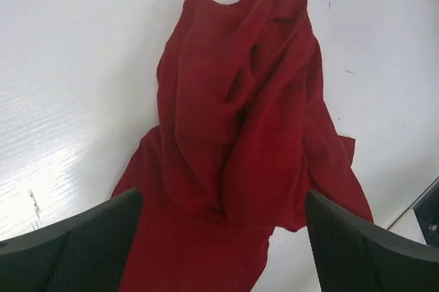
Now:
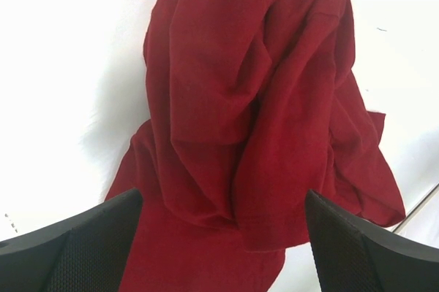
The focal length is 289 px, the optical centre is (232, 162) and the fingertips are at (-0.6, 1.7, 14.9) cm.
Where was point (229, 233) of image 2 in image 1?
[218, 225]
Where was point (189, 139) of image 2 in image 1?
[189, 134]
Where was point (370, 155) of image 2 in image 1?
[339, 167]
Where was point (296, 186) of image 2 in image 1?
[274, 181]
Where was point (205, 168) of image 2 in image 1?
[201, 161]
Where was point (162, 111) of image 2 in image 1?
[168, 115]
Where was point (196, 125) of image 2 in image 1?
[195, 124]
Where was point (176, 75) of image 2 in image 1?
[182, 86]
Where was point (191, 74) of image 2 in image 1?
[193, 85]
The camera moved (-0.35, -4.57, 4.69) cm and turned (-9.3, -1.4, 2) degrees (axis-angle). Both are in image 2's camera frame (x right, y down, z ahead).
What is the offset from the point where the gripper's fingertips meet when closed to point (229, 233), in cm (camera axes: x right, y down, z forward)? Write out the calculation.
In image 1: (218, 225)
Lens distortion: small
Corrected for the turn = (218, 225) rotated by (9.3, 1.4, -2) degrees = (227, 177)
Shift in y = 177 − 233 = -56 px
Pixels from centre = 177 − 162 = 15 px
Depth = (focal length × move down − pixels from centre × move ahead) ÷ shift = (289 × (-4.57) − 15 × 4.69) ÷ (-56) = (-1320.73 − 70.35) ÷ (-56) = -1391.08 ÷ (-56) = 24.8 cm
Right of the camera = (x − centre x) × depth ÷ focal length = (229 − 232) × 24.8 ÷ 289 = -0.3 cm
Down from the camera = (y − centre y) × depth ÷ focal length = (233 − 162) × 24.8 ÷ 289 = 6.1 cm
From the fingertips = (right, down, depth) − fingertips = (-0.3, 6.1, 24.8) − (-0.6, 1.7, 14.9) = (0.3, 4.4, 9.9) cm
Between the fingers? no
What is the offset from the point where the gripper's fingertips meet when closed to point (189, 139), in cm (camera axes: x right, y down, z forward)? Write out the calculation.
In image 1: (189, 134)
Lens distortion: small
Corrected for the turn = (189, 134) rotated by (9.3, 1.4, -2) degrees = (193, 87)
Shift in y = 87 − 139 = -52 px
Pixels from centre = 87 − 162 = -75 px
Depth = (focal length × move down − pixels from centre × move ahead) ÷ shift = (289 × (-4.57) − (-75) × 4.69) ÷ (-52) = (-1320.73 − (-351.75)) ÷ (-52) = -968.98 ÷ (-52) = 18.6 cm
Right of the camera = (x − centre x) × depth ÷ focal length = (189 − 232) × 18.6 ÷ 289 = -2.8 cm
Down from the camera = (y − centre y) × depth ÷ focal length = (139 − 162) × 18.6 ÷ 289 = -1.5 cm
From the fingertips = (right, down, depth) − fingertips = (-2.8, -1.5, 18.6) − (-0.6, 1.7, 14.9) = (-2.2, -3.2, 3.7) cm
Between the fingers? no
